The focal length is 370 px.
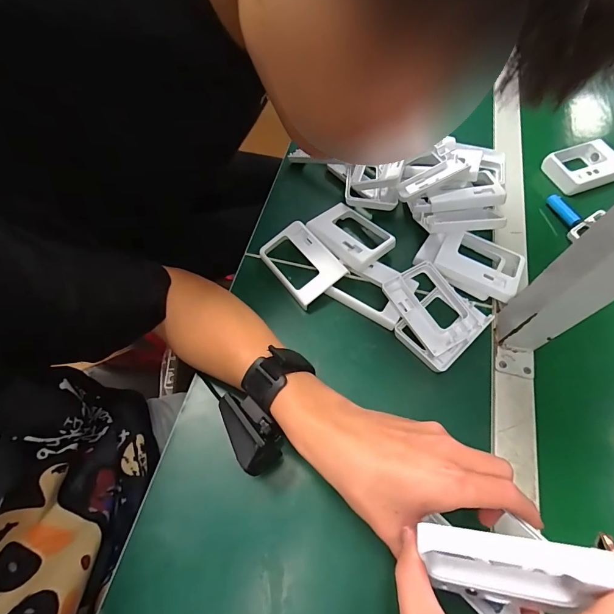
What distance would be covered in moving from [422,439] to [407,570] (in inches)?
2.90

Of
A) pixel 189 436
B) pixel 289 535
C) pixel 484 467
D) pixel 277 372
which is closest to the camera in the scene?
pixel 484 467

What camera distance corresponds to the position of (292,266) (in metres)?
0.438

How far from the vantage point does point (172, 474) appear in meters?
0.339

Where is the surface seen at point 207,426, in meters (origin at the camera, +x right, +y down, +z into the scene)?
(-0.096, 0.115, 0.362)

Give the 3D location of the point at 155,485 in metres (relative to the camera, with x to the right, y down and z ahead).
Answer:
(-0.133, 0.157, 0.334)

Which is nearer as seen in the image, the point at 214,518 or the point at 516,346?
the point at 214,518

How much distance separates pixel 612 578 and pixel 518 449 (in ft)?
0.605

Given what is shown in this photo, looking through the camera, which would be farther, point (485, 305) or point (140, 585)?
point (485, 305)

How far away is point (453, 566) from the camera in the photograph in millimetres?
230

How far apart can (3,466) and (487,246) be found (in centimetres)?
49.0

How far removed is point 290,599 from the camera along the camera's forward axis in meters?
0.299

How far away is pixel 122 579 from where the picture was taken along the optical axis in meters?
0.307

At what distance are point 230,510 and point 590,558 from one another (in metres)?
0.257

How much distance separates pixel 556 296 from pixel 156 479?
1.250ft

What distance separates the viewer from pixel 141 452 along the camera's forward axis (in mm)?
442

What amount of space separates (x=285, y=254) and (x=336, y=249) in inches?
2.52

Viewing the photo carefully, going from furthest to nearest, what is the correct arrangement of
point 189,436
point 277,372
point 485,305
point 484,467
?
point 485,305
point 189,436
point 277,372
point 484,467

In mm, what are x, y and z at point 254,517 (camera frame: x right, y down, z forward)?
(-45, 180, 325)

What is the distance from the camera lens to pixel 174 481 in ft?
1.106

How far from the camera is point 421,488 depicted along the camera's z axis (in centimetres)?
23.2

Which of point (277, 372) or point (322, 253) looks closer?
point (277, 372)

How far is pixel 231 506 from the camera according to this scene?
330mm
